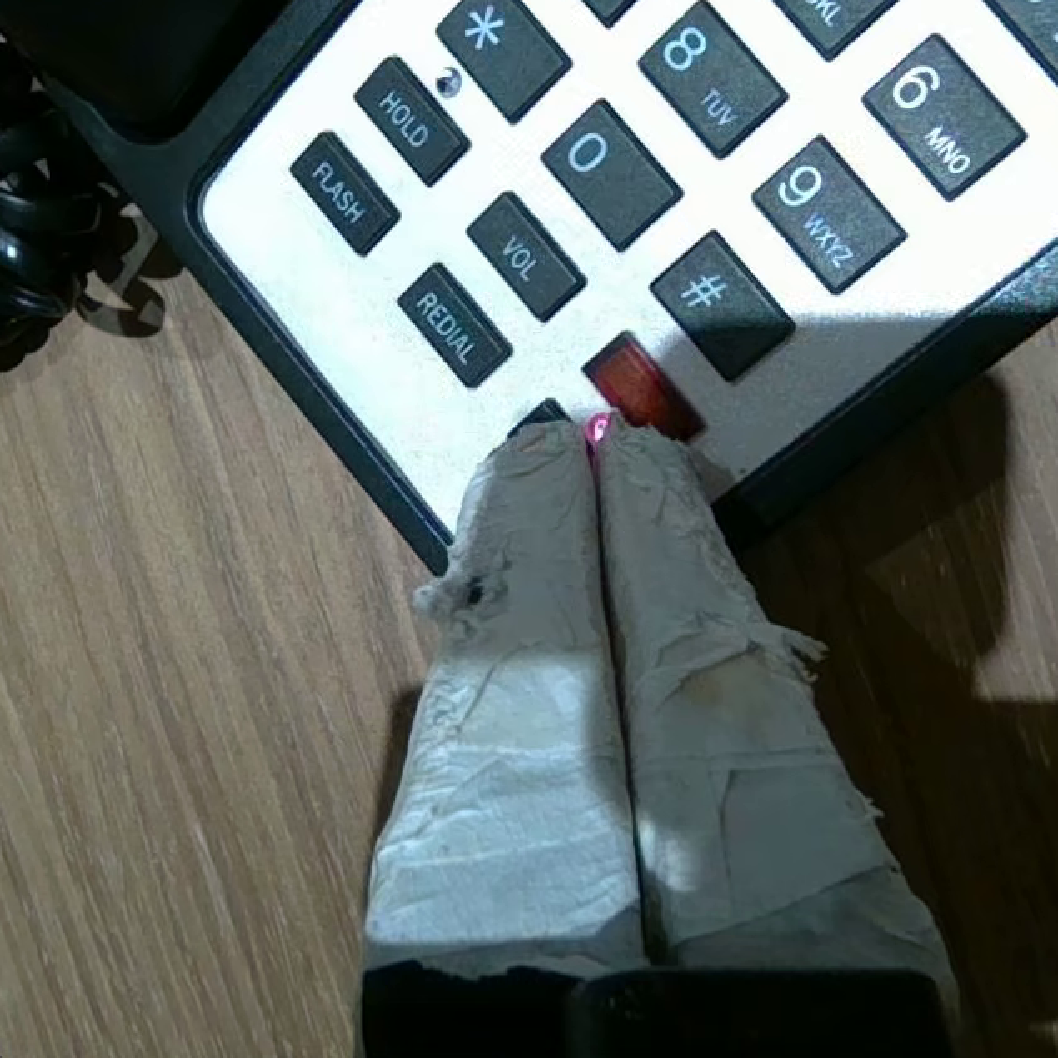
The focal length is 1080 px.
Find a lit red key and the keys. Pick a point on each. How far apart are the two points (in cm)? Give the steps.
Lit red key: pixel (638, 385), depth ≈ 12.9 cm
Keys: pixel (708, 85), depth ≈ 11.9 cm
Difference across the image ≈ 3.3 cm
Depth difference = 12.9 - 11.9 = 1.0 cm
Straight-line distance = √(difference across the image² + depth difference²) = √(3.3² + 1.0²) = 3.4 cm
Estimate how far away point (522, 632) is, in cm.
9.1
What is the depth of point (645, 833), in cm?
7.9
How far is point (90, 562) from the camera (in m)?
0.188
